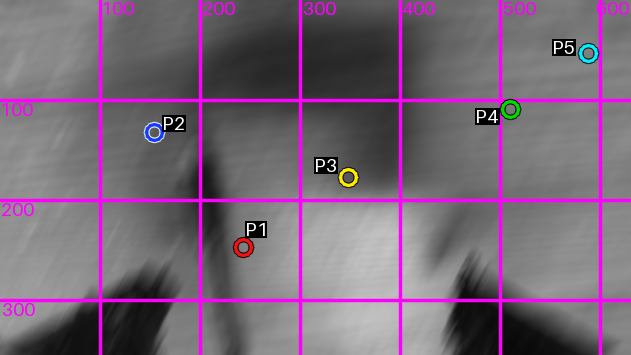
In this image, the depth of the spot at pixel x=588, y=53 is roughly 0.081 meters.
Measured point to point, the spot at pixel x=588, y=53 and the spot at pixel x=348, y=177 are 0.070 meters apart.
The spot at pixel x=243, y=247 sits 0.112 meters from the camera.
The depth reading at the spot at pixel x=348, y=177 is 0.099 meters.
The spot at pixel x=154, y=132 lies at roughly 0.096 meters from the camera.
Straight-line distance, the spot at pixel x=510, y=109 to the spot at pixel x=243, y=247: 0.093 meters.
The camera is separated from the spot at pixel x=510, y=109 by 0.088 meters.
